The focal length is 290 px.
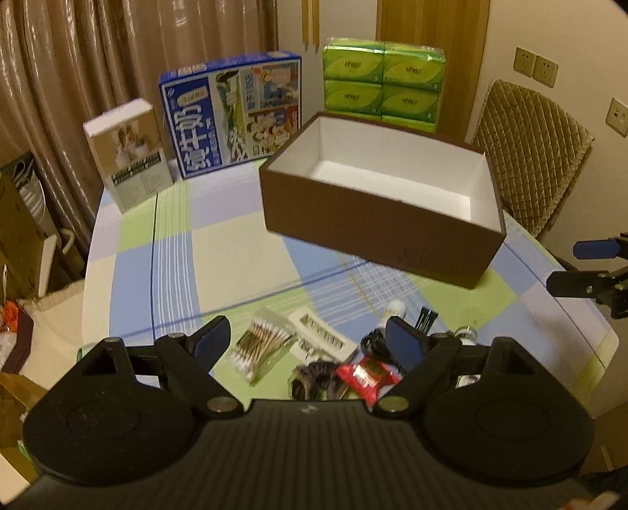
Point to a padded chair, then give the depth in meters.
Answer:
(530, 157), 0.721 meters

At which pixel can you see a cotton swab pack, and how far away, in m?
(261,347), 0.309 m

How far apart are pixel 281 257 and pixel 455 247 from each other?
25.1 centimetres

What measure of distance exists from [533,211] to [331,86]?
760 mm

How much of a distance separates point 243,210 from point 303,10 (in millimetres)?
900

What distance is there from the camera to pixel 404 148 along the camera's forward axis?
528mm

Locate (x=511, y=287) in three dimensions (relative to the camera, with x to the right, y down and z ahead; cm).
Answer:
(32.9, 6.2, 38.6)

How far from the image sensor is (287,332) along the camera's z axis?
1.086 feet

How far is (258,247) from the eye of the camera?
45.4cm

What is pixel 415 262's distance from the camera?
39.7 centimetres

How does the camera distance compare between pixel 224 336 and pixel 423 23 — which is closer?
pixel 224 336

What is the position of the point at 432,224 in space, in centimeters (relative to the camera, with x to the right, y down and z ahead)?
(15.5, -3.1, 33.9)

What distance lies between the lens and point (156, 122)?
0.466m

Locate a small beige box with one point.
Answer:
(132, 155)

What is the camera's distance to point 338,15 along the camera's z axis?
0.714 m

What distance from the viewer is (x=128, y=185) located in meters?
0.490

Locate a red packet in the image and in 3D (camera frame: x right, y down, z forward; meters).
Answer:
(365, 377), at (0.059, 0.130, 0.272)

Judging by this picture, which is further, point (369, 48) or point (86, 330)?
point (369, 48)

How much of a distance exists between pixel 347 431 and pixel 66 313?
95.9cm

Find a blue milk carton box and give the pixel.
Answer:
[236, 114]

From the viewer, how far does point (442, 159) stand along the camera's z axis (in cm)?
50.9

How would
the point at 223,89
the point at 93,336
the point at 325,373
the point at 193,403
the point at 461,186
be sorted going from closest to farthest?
the point at 193,403 < the point at 325,373 < the point at 93,336 < the point at 223,89 < the point at 461,186
